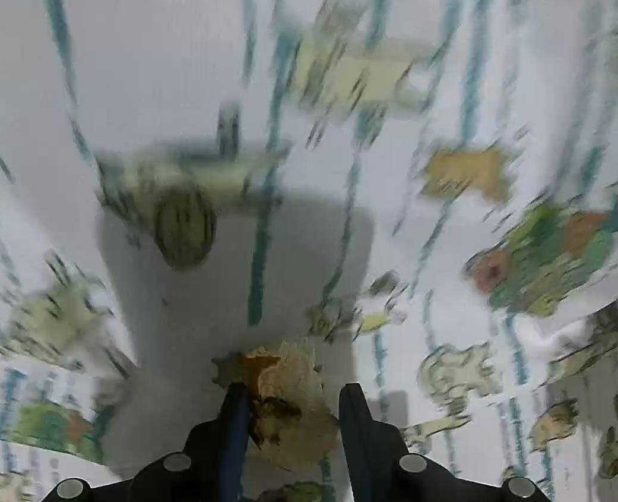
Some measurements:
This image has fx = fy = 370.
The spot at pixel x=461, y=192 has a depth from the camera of 123 mm.
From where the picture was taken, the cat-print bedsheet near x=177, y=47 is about 63 mm away.
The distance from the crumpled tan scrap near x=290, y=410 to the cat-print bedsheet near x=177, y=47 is 108 mm.
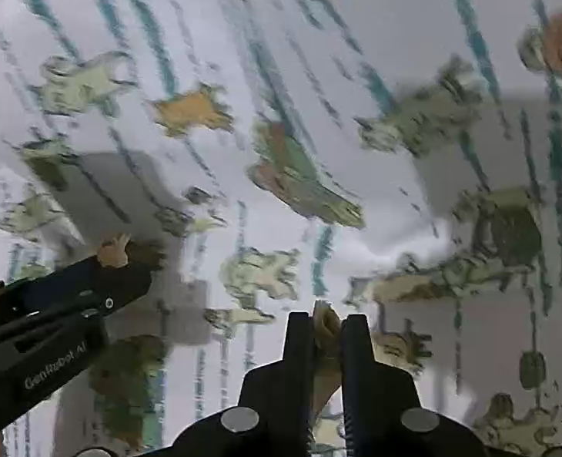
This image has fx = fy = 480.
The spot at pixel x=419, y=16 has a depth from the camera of 102 mm.
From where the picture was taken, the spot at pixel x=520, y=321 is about 193 mm away.
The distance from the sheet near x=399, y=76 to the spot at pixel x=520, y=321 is 135 mm.
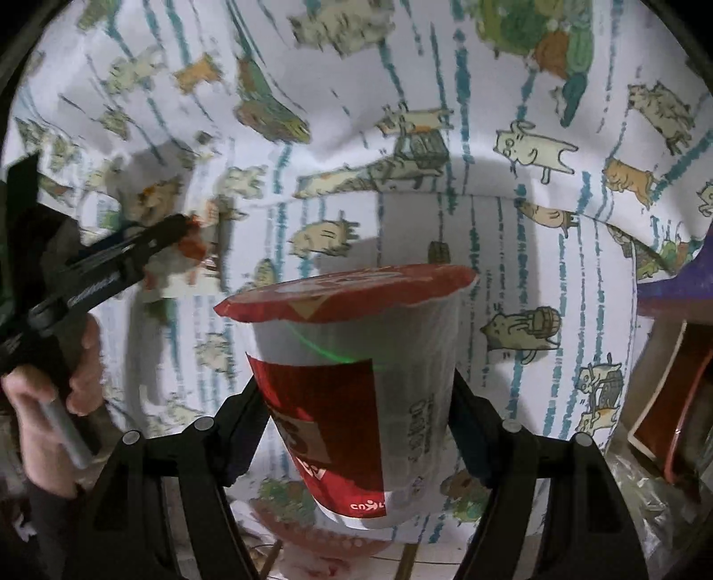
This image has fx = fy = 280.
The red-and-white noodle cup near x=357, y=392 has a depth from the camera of 58 mm.
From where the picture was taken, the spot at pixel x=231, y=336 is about 181 mm away.
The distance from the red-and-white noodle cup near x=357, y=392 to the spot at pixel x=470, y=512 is 178 mm.
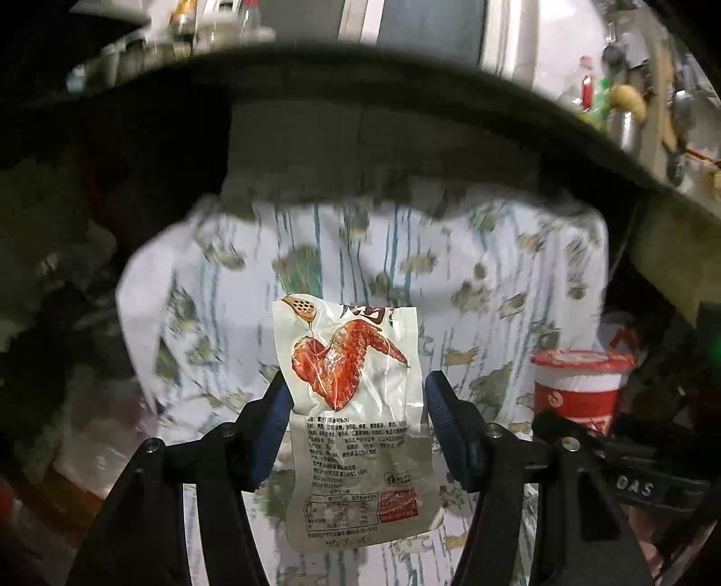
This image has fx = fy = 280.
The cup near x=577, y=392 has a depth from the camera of 125 mm.
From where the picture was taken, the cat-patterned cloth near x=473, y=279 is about 269 mm away.
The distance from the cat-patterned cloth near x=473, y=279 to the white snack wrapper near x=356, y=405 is 205 mm.
